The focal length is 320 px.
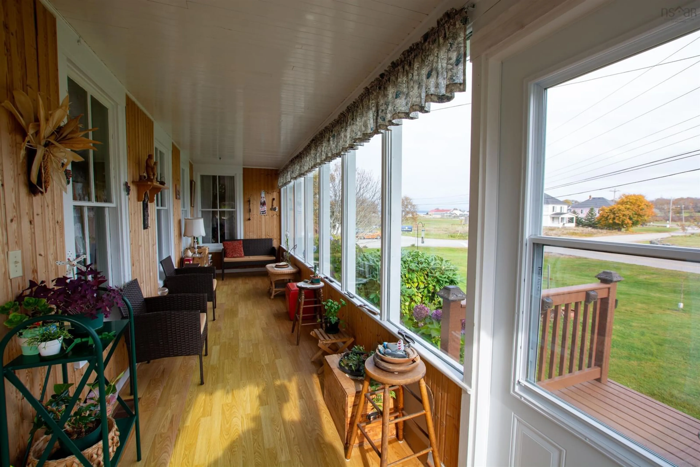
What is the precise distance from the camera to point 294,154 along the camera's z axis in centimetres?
594

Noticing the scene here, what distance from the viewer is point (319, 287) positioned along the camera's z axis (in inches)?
150

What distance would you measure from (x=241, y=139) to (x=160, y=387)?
11.5 ft

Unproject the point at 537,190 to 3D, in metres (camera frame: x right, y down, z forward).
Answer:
(0.76, -0.17, 1.30)

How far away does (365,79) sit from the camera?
2.61 meters

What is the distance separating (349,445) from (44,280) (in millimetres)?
1842

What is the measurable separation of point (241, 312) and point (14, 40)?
3.84m

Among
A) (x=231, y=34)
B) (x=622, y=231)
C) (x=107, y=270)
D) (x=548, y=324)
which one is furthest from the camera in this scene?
(x=107, y=270)

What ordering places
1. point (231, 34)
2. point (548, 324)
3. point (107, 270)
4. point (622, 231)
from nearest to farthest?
point (622, 231) < point (548, 324) < point (231, 34) < point (107, 270)

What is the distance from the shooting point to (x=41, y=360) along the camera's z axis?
1303mm

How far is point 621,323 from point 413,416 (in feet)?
3.60

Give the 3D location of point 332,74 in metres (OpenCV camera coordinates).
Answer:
(-0.14, -1.26, 2.54)

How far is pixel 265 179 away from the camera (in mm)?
7988

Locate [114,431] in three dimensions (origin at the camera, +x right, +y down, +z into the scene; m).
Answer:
(-1.19, 1.00, 1.63)

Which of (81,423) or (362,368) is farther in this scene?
(362,368)

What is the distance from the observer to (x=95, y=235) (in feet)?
8.01

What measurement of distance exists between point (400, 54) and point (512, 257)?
1.49 metres

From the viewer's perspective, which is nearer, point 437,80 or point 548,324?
point 548,324

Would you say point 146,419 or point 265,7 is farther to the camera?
point 146,419

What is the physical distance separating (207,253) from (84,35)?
15.5ft

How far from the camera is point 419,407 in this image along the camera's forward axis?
1.93m

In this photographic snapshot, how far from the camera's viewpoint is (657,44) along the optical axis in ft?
3.10

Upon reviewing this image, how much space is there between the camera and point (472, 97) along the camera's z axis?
5.05 ft
